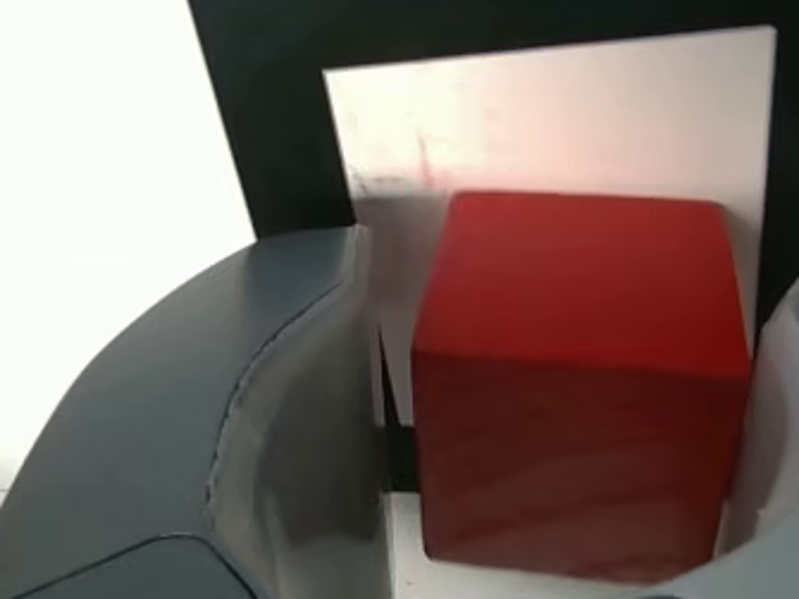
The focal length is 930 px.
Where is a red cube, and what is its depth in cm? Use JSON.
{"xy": [583, 352], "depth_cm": 11.0}
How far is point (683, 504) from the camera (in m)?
0.116
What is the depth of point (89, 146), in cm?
15.4
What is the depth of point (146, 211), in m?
0.159
